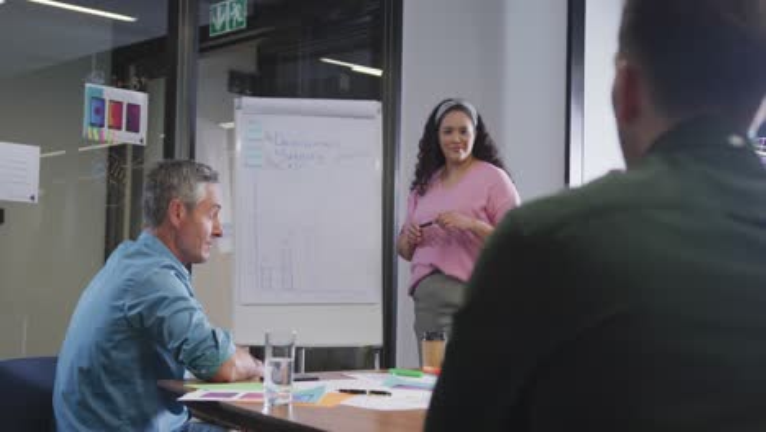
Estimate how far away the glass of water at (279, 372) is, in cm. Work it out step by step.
Edge pixels: (280, 331), (278, 404)
Actual span ≈ 15.1 cm
Span in the image = √((280 - 278)² + (404 - 331)²) = 73 px
Focal length ≈ 880 px
Distance = focal length · actual span / span in the image = 880 · 15.1 / 73 = 182.0 cm
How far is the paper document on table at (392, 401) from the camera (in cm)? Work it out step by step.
Edge pixels: (343, 401), (429, 401)
Actual span ≈ 17.9 cm
Span in the image = 429 - 343 = 86 px
Distance = focal length · actual span / span in the image = 880 · 17.9 / 86 = 183.2 cm
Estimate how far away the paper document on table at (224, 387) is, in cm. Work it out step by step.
Edge pixels: (186, 386), (262, 386)
Actual span ≈ 17.3 cm
Span in the image = 262 - 186 = 76 px
Distance = focal length · actual span / span in the image = 880 · 17.3 / 76 = 200.3 cm
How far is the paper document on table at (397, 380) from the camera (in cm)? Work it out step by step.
Edge pixels: (347, 375), (436, 380)
Actual span ≈ 21.6 cm
Span in the image = √((436 - 347)² + (380 - 375)²) = 89 px
Distance = focal length · actual span / span in the image = 880 · 21.6 / 89 = 213.6 cm
